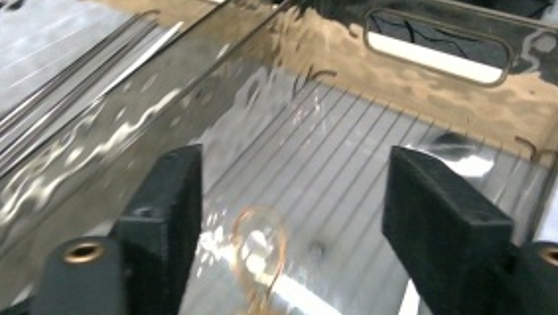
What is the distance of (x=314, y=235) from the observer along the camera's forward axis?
230 millimetres

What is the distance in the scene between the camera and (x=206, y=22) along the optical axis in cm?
23.8

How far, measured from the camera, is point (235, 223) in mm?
237

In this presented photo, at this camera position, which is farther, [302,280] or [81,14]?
[81,14]

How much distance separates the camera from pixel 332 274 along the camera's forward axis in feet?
0.71

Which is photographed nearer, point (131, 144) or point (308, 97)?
point (131, 144)

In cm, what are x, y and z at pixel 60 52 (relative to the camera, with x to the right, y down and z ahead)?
(-17.7, -8.5, 33.2)

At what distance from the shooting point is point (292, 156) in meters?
0.26

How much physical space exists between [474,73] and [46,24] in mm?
304

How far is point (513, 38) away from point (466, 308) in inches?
7.64

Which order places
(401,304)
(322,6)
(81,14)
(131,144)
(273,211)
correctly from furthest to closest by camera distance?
(81,14) → (322,6) → (273,211) → (401,304) → (131,144)

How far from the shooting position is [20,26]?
299 millimetres

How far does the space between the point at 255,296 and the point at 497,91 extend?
0.572ft

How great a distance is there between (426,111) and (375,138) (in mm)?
38

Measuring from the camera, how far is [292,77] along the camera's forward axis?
286mm

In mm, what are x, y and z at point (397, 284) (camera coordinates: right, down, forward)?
(56, 61, 210)

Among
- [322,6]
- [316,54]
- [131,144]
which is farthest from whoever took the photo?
[316,54]

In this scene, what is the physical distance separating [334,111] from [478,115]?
8.5cm

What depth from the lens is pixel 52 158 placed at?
7.44 inches

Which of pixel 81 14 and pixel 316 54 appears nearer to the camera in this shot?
pixel 316 54

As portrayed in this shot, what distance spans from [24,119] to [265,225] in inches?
8.08

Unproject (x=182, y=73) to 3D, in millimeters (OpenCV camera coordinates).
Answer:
(-56, -48, 241)

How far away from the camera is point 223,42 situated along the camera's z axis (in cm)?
26.0
